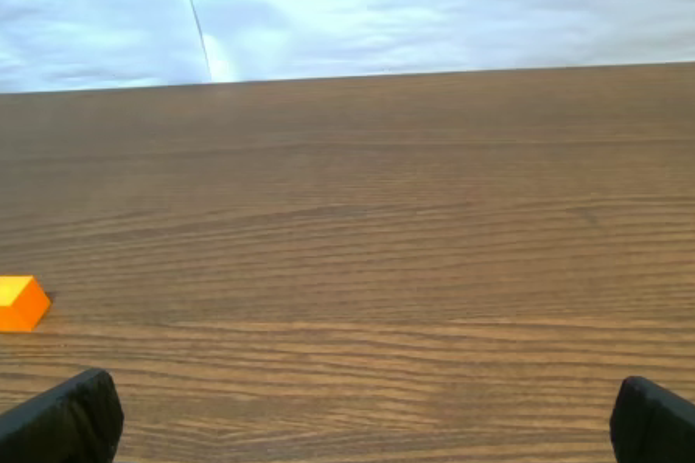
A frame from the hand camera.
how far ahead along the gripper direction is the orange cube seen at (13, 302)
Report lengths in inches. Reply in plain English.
To be level with the orange cube seen at (13, 302), the gripper must still advance 7.4 in.
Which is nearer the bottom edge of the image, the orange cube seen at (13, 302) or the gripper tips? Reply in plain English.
The gripper tips are nearer the bottom of the image than the orange cube seen at (13, 302).
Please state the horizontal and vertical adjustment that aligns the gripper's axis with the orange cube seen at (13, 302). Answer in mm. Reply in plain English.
Aligning the claw with the orange cube seen at (13, 302) in the end effector's frame takes 227 mm to the left and 109 mm down.
